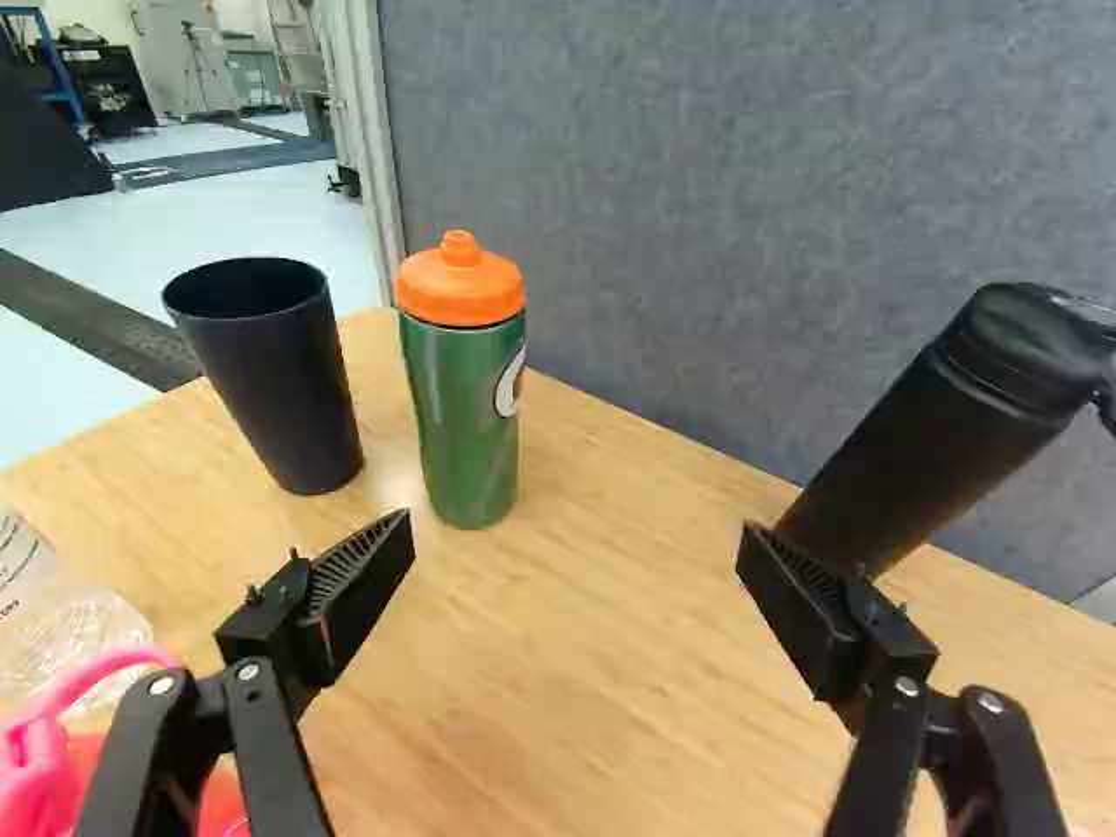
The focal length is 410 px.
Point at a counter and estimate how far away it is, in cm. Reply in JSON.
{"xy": [600, 663], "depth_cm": 28.4}
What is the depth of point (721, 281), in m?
0.387
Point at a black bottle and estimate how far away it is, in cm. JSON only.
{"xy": [935, 447], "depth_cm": 21.9}
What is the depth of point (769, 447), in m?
0.454
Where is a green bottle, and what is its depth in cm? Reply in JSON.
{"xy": [464, 419], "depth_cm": 26.3}
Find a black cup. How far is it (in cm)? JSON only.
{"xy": [278, 375], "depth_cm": 26.6}
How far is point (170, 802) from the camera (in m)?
0.083
